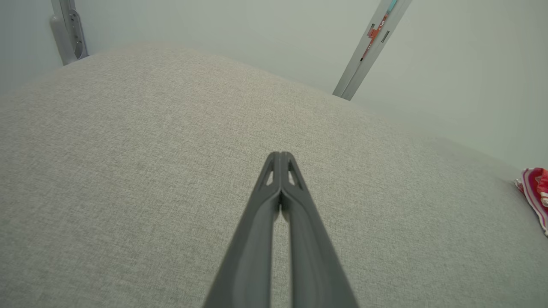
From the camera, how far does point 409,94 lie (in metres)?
0.727

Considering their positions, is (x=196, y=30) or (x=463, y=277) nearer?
(x=463, y=277)

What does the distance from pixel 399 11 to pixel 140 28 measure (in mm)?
833

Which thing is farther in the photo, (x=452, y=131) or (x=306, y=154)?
(x=452, y=131)

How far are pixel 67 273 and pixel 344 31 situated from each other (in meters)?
0.761

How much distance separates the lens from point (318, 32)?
2.116 ft

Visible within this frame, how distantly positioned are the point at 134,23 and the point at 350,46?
736 mm

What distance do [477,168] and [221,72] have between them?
1.714 ft

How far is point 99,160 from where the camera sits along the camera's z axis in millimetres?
184

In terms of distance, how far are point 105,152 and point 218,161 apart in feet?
0.345

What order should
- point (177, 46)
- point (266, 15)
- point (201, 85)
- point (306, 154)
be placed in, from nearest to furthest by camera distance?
point (306, 154) → point (201, 85) → point (177, 46) → point (266, 15)

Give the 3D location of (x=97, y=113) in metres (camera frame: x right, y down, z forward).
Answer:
(-0.192, -0.038, 0.222)

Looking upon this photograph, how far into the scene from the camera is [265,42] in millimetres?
685

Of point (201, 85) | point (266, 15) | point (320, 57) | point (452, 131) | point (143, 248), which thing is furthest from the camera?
point (452, 131)

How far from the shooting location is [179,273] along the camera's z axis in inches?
5.83

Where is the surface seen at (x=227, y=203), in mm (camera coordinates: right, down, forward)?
(-42, 51, 190)

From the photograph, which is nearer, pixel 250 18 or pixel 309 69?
pixel 250 18

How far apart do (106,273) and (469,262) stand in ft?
1.132

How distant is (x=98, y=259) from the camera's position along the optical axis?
0.455 feet

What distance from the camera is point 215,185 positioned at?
0.652ft

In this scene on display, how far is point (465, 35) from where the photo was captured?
0.593 m

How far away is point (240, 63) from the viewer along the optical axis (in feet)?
1.449

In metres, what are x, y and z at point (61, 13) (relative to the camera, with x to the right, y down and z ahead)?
(-0.668, -0.422, 0.607)
